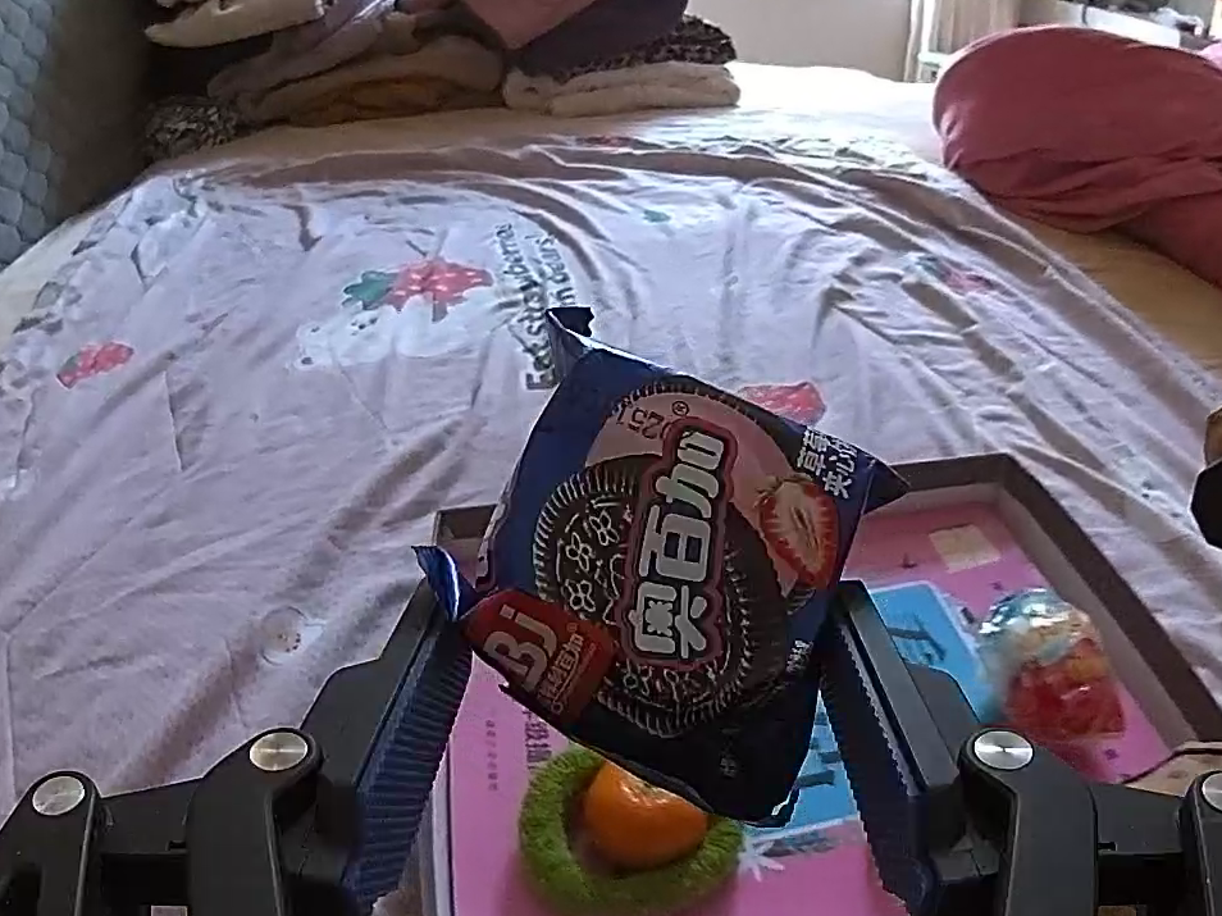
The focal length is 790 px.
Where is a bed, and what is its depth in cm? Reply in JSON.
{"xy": [149, 475], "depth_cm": 38.9}
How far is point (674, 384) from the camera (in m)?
0.12
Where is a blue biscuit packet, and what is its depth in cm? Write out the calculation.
Position in the image: (683, 583)
Edges: (504, 490), (822, 649)
Size in the image = √((822 - 504)² + (649 - 490)²) = 356 px
True size ≈ 5.0 cm
Distance from the camera = focal length × true size / size in the image = 790 × 5.0 / 356 = 11.1 cm
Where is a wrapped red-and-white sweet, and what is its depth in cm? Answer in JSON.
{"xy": [1053, 660], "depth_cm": 25.5}
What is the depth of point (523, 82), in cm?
115.0
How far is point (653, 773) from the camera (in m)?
0.10
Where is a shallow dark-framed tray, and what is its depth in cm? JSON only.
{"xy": [1109, 577], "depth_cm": 31.8}
